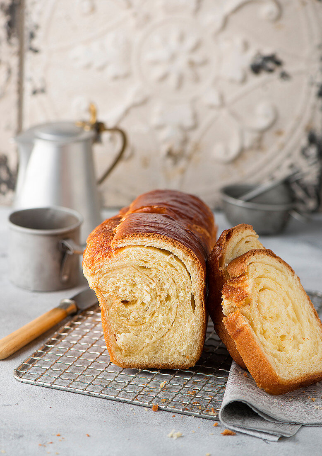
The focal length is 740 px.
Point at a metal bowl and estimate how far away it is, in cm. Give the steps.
Location: (258, 208)
Edges: (222, 202), (289, 212)
Size in the image = sqrt((289 - 222)^2 + (212 - 202)^2) = 68 px
Real size: about 8.9 cm
Distance from the camera = focal length * real size / size in the image = 740 * 8.9 / 68 = 96.9 cm
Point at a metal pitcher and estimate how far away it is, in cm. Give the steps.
Location: (63, 168)
Edges: (66, 122), (81, 242)
Size in the image = sqrt((81 - 66)^2 + (242 - 122)^2) = 121 px
Real size: about 14.7 cm
Distance from the camera = focal length * real size / size in the image = 740 * 14.7 / 121 = 89.9 cm
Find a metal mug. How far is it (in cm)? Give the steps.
Location: (45, 248)
Edges: (42, 290), (46, 207)
Size in the image = sqrt((46 - 42)^2 + (290 - 207)^2) = 83 px
Real size: about 8.9 cm
Distance from the camera = focal length * real size / size in the image = 740 * 8.9 / 83 = 79.3 cm
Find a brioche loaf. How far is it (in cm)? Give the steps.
Location: (152, 279)
Edges: (148, 366), (158, 190)
Size in the image = sqrt((158 - 148)^2 + (366 - 190)^2) = 176 px
Real size: about 15.6 cm
Distance from the camera = focal length * real size / size in the image = 740 * 15.6 / 176 = 65.6 cm
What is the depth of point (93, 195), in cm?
93.2
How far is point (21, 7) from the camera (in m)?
0.995
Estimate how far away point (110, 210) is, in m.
1.076
